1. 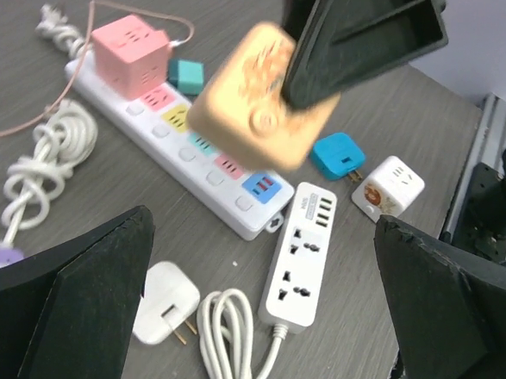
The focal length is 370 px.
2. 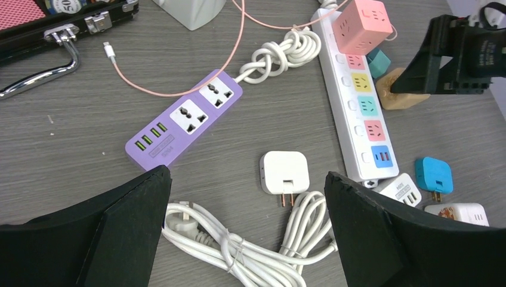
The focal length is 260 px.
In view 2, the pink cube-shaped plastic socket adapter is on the right.
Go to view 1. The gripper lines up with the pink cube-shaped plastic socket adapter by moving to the left.
